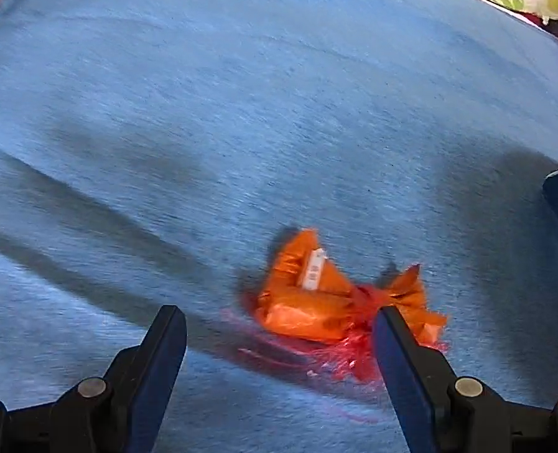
Q: Where along the depth axis is the crumpled orange plastic wrapper located at (327, 302), counting from the camera (cm)?
A: Its depth is about 13.4 cm.
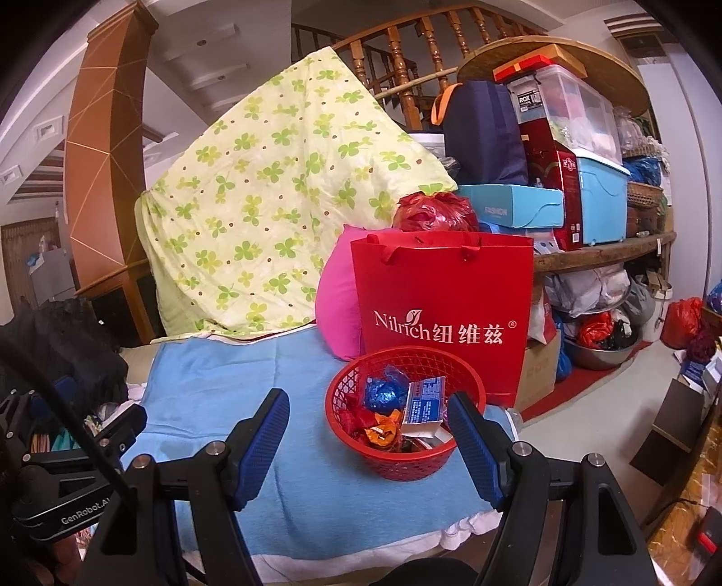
Q: Where along the depth axis is the upright red bag located at (442, 289), counting from the camera (cm)?
A: Its depth is about 43.7 cm.
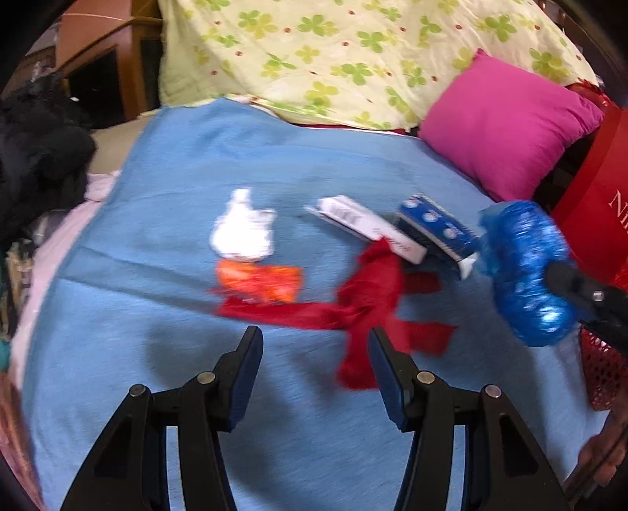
Q: Where along the depth axis is the white tissue wad located at (243, 232), counting from the camera (cm)?
A: Its depth is about 18.6 cm.
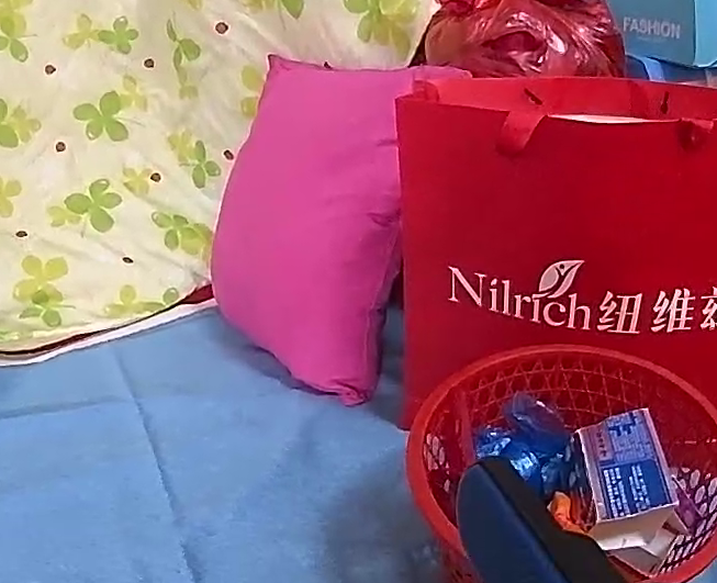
Q: Where along the depth axis is the blanket located at (98, 574), counting from the camera (cm)?
A: Its depth is about 51.7 cm.
